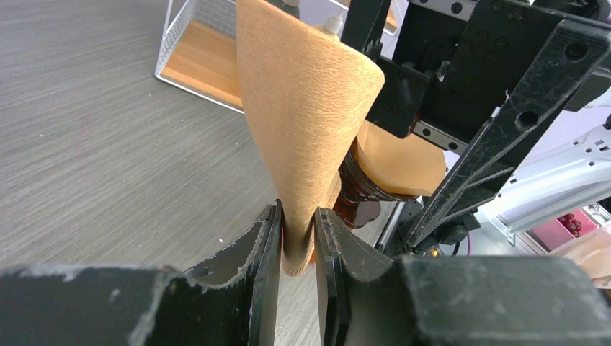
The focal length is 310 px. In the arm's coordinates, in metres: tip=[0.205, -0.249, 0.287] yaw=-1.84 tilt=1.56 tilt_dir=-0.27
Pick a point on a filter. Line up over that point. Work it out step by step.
Filter: pixel (310, 108)
Spot straight below the gripper: (298, 212)
Gap right in the image: about -0.023 m (measured in the arm's xy plane; from this camera angle, the point appears right of the landing spot)
Gap up in the image: about 0.002 m
Image right, in the arm's axes = (cos(yaw), sin(yaw)) = (cos(-1.84), sin(-1.84)) = (-0.266, -0.964)
Image up, in the arm's axes = (-sin(yaw), cos(yaw)) = (0.964, -0.266)
Move = gap right * image right + gap up * image up = -0.023 * (-0.266, -0.964) + 0.002 * (0.964, -0.266) = (0.008, 0.022) m
Goal = tip + move = (0.205, -0.249) + (0.008, 0.022) = (0.213, -0.227) m
Length of the move = sqrt(0.008^2 + 0.022^2) = 0.023 m
Lined up before the move (within 0.02 m)? 0.023 >= 0.02, so no
